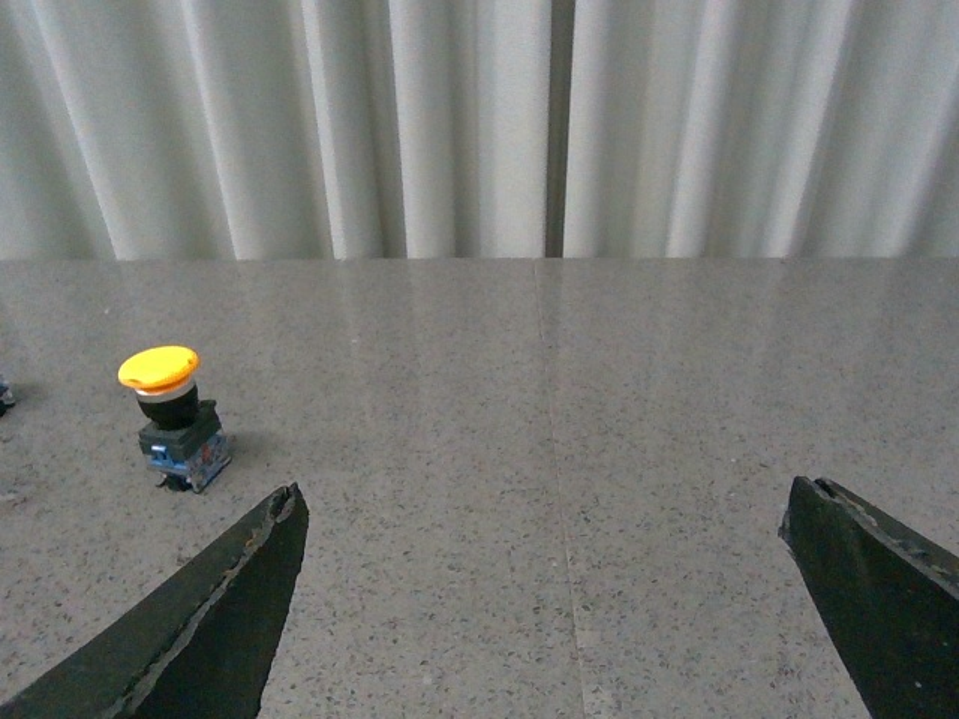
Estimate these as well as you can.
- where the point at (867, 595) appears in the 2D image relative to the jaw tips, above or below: below
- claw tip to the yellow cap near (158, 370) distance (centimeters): 27.2
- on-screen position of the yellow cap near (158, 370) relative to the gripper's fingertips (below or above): above
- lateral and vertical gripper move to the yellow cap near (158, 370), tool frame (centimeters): 17.5 to the left / 8.6 down
